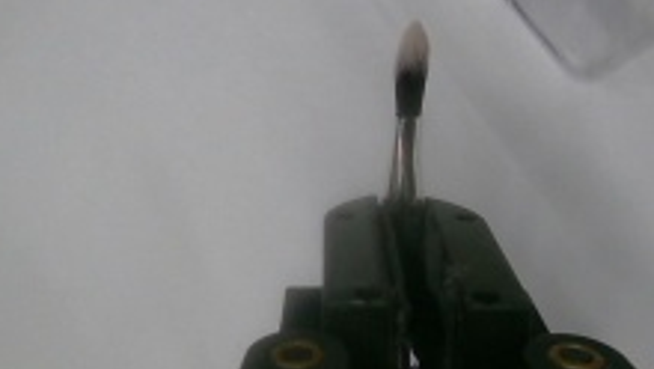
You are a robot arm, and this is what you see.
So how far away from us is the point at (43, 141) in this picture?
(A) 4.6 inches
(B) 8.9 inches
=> (B) 8.9 inches
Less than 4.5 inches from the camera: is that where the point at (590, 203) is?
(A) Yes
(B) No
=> (B) No
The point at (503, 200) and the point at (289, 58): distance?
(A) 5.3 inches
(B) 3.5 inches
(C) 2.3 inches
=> (B) 3.5 inches
